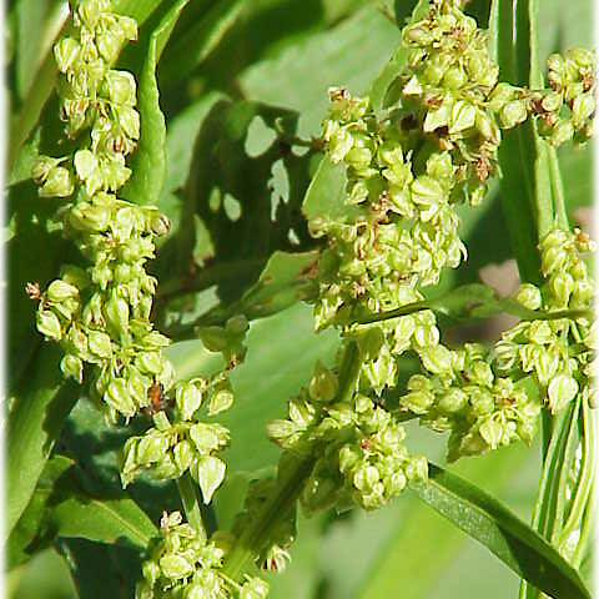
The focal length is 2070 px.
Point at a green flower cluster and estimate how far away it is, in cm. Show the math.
Position in the image: (557, 335)
Endpoints: (549, 408), (567, 232)
Size in the image = √((567 - 549)² + (408 - 232)²) = 177 px
True size ≈ 1.7 cm
Distance = focal length × true size / size in the image = 2070 × 1.7 / 177 = 19.9 cm
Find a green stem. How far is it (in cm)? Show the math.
Position in the image: (285, 486)
Endpoints: (232, 578), (357, 346)
Size in the image = √((357 - 232)² + (578 - 346)²) = 264 px
True size ≈ 2.6 cm
Distance = focal length × true size / size in the image = 2070 × 2.6 / 264 = 20.4 cm
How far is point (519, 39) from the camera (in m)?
0.218
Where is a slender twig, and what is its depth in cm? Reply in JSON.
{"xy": [191, 503], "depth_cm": 20.7}
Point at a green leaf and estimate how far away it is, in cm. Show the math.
Position in the image: (35, 427)
Endpoints: (8, 532), (58, 347)
Size in the image = √((58 - 8)² + (532 - 347)²) = 192 px
True size ≈ 2.1 cm
Distance = focal length × true size / size in the image = 2070 × 2.1 / 192 = 22.6 cm
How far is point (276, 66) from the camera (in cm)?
30.1
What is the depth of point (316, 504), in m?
0.201
